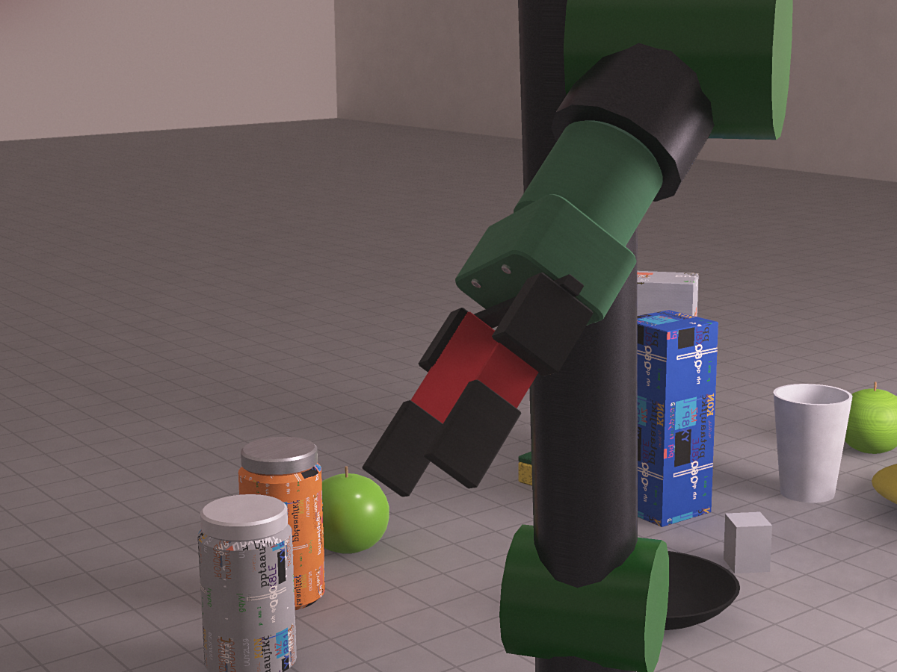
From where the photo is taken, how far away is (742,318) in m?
2.28

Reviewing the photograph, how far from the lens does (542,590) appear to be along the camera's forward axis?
0.92m

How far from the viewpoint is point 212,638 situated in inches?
42.35

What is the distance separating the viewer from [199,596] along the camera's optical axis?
1.24 metres

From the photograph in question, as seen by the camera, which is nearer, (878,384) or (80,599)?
(80,599)

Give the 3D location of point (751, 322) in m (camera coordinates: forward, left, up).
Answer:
(2.247, -0.482, 0.021)

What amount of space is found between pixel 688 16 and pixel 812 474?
88.9 cm

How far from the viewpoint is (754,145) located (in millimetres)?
4270

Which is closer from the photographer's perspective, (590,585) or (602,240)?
(602,240)

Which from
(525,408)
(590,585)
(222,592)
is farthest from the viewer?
(525,408)

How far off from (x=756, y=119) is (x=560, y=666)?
0.43 metres

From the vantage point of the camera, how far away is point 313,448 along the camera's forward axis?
1.20 metres

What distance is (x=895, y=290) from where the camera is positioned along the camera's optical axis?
2478 mm

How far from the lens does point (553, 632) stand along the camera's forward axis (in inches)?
36.19

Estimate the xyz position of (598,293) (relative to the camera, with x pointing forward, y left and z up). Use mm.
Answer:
(606, -64, 18)

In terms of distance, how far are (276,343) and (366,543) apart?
872mm

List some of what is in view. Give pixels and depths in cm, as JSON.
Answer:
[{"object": "cup", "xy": [810, 439], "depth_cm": 143.0}, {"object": "block", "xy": [747, 542], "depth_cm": 127.2}]

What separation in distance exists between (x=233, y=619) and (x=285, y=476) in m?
0.15
